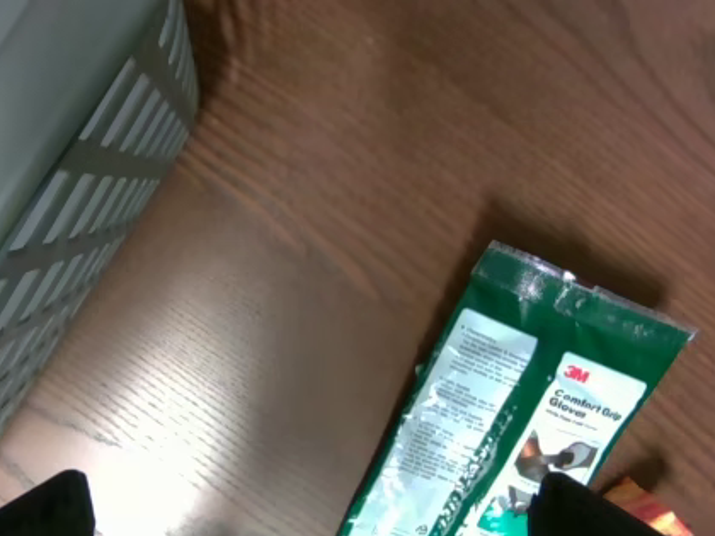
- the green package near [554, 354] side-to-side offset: Right by 15.3 cm
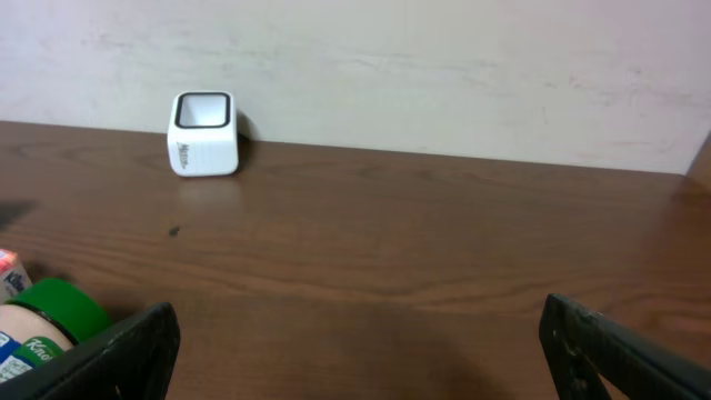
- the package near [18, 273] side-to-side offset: Left by 25.6 cm
